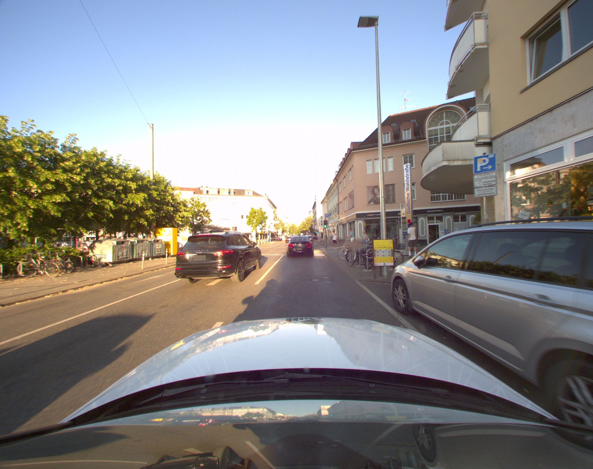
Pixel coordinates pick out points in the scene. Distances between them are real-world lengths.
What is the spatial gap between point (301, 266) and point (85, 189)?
12.8 m

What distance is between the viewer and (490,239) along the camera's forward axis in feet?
7.95

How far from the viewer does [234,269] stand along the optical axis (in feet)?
22.2

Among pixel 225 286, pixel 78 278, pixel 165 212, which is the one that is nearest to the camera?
pixel 225 286

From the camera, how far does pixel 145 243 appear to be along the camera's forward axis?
15.5 meters

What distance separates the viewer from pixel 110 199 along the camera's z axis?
1409 cm

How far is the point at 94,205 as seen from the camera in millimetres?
13161

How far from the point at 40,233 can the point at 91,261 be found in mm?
3177

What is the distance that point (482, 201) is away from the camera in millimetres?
9545

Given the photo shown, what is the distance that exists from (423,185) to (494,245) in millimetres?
9719

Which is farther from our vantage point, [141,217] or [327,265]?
[141,217]

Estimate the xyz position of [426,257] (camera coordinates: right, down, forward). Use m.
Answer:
(1.98, 0.38, 3.50)

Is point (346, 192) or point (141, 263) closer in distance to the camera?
point (141, 263)

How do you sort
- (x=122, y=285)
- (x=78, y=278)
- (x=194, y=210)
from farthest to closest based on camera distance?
(x=194, y=210) > (x=78, y=278) > (x=122, y=285)

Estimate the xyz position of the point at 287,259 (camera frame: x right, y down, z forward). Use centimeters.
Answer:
(-84, 163, 1399)

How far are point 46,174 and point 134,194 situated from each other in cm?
464

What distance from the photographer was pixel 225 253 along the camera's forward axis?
6680 millimetres

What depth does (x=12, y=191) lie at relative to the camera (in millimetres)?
9867

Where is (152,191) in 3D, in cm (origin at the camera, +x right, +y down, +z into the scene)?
(-1144, -317, 1715)

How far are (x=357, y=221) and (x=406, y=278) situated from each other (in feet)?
74.2

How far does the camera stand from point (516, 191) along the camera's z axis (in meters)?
6.94

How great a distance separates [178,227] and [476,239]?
23.7m

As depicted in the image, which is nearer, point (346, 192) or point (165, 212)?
point (165, 212)
